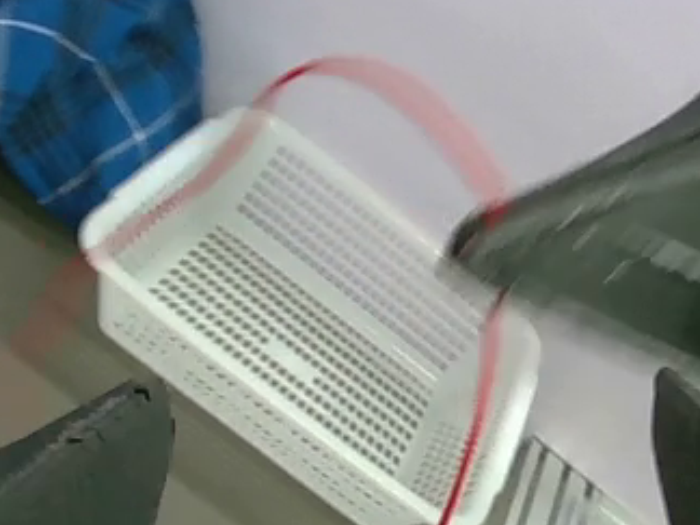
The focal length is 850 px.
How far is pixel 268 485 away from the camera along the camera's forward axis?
2.120 ft

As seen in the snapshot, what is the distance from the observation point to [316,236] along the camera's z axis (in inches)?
31.05

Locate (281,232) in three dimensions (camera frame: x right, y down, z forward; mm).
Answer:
(-62, -28, 795)

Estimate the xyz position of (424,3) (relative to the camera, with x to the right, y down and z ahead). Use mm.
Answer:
(60, -204, 668)

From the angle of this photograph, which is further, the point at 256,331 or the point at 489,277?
the point at 256,331

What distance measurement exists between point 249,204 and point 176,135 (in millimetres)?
114

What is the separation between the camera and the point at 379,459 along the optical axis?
711mm

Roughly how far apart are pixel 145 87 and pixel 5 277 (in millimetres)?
179

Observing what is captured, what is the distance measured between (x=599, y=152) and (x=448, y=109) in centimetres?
12.9

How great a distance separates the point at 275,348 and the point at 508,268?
22.20 inches

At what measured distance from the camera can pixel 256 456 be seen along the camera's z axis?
0.656 meters

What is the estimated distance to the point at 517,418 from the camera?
67.8 centimetres

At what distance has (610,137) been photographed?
2.169 ft

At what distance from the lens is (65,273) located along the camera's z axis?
2.213 feet

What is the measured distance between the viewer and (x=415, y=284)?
2.561 ft

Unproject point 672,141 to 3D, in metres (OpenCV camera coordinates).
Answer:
(0.076, -0.028, 0.194)

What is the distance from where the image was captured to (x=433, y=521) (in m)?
0.569

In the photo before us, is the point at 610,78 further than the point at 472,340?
No

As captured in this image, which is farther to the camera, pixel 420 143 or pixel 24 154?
pixel 420 143

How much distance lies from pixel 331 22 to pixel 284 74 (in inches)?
2.70

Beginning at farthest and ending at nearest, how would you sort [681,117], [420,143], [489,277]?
[420,143] → [681,117] → [489,277]

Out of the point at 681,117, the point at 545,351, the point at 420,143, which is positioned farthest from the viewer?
the point at 545,351

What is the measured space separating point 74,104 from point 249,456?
29.7 cm
